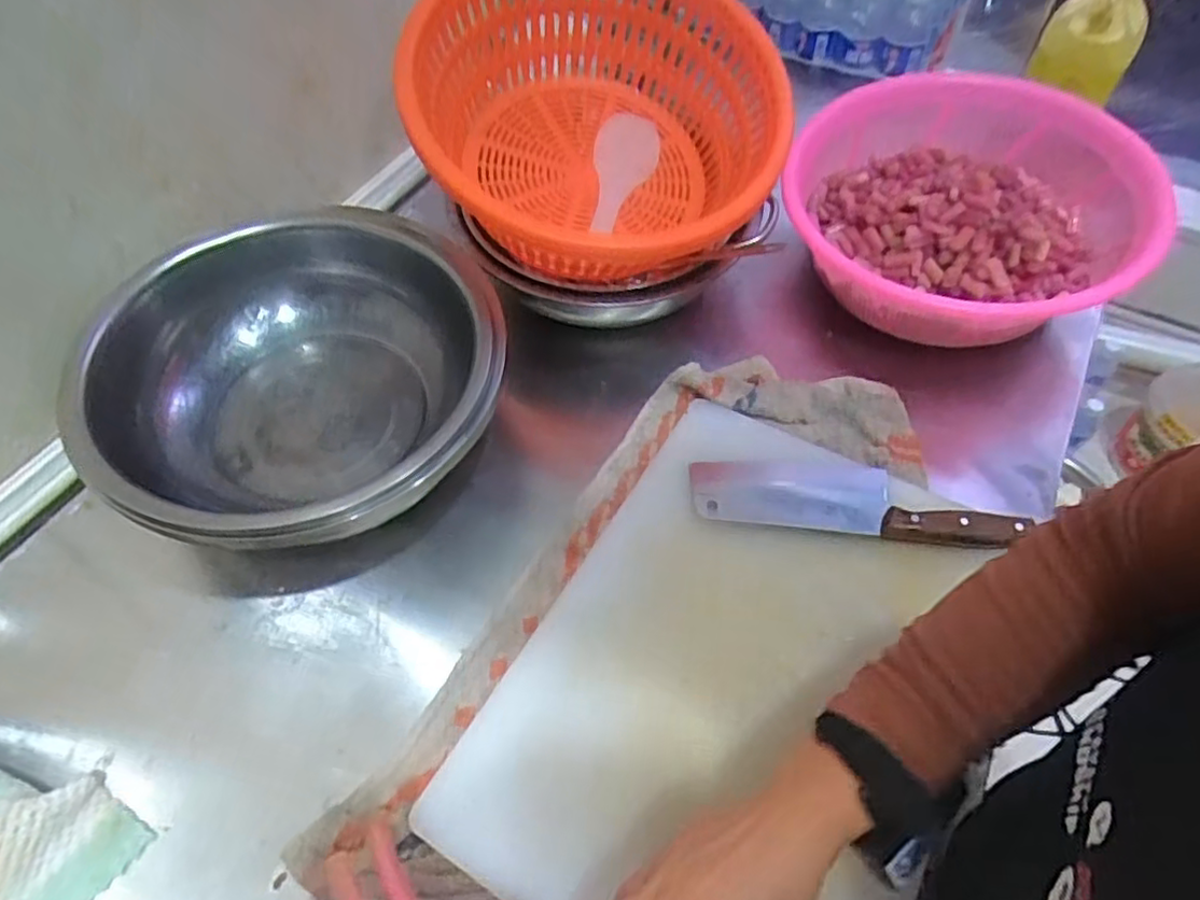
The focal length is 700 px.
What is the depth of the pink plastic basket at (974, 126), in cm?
71.4
